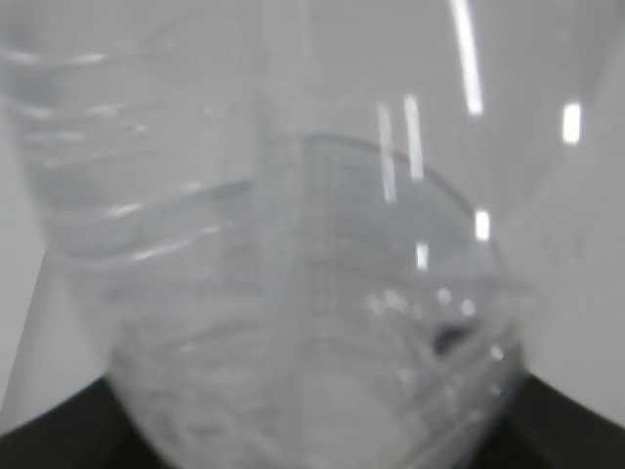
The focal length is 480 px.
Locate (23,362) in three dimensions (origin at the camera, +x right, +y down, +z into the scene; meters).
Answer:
(-0.265, 0.133, 0.440)

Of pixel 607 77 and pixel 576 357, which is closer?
pixel 576 357

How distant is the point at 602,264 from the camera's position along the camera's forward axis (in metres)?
0.361

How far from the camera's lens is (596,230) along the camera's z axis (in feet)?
1.216

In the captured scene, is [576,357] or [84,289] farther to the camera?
[84,289]

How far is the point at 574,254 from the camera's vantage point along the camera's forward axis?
0.378m

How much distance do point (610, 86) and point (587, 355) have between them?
22.7cm

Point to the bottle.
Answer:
(293,293)

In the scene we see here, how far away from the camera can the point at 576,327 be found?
349 millimetres

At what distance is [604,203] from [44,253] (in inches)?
20.01

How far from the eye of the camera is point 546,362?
1.141 feet

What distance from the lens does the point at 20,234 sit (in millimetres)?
440

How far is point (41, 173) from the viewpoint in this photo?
453mm

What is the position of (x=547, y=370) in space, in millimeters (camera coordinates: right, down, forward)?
(167, 110, 346)

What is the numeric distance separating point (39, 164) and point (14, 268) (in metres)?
0.097

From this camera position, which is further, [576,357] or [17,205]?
[17,205]

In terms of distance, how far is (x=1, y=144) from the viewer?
1.381ft

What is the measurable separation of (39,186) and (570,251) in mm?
473
